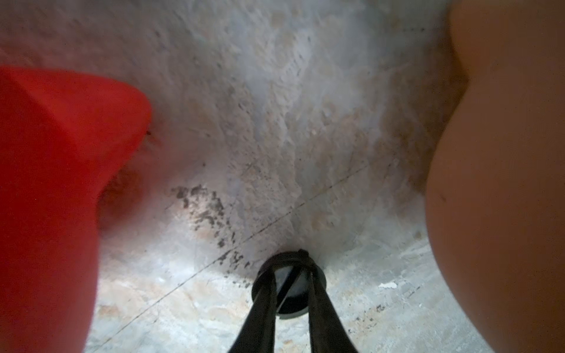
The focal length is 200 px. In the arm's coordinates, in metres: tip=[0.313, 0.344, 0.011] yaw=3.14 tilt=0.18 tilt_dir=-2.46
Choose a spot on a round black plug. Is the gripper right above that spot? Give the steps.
Round black plug: pixel (287, 301)
Going straight down, the gripper lands at: (288, 286)
Error right in the picture: about -0.001 m
Error up in the picture: about -0.009 m
Picture right, in the arm's axes = (cos(yaw), sin(yaw)) = (cos(3.14), sin(3.14)) = (-1.000, 0.002)
Picture up, in the arm's axes = (-sin(yaw), cos(yaw)) = (-0.002, -1.000)
Move = error right * picture right + error up * picture up = -0.001 * (-1.000, 0.002) + (-0.009) * (-0.002, -1.000) = (0.001, 0.009) m
Target = tip + move = (0.313, 0.344) + (0.001, 0.009) = (0.314, 0.353) m
Distance to move = sqrt(0.001^2 + 0.009^2) = 0.009 m
Lined up (within 0.02 m)? 0.009 < 0.02, so yes
